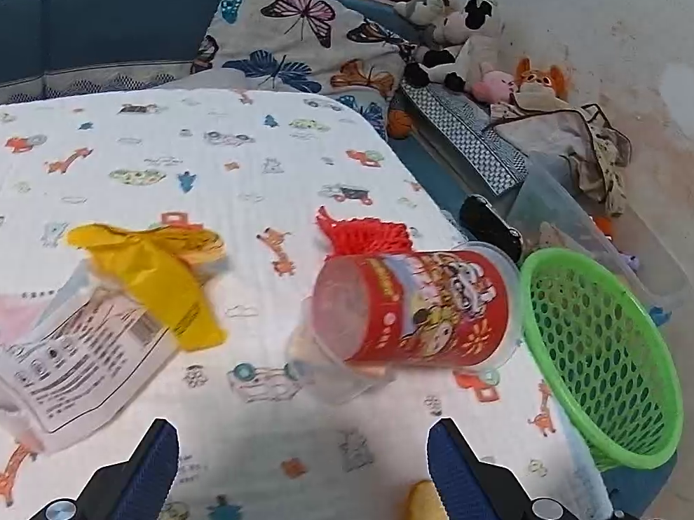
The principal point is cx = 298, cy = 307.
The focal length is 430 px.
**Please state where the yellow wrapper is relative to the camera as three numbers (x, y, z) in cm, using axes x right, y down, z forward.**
(-7.2, -2.2, 21.7)

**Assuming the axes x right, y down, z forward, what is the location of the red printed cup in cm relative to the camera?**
(6.2, -0.3, 21.5)

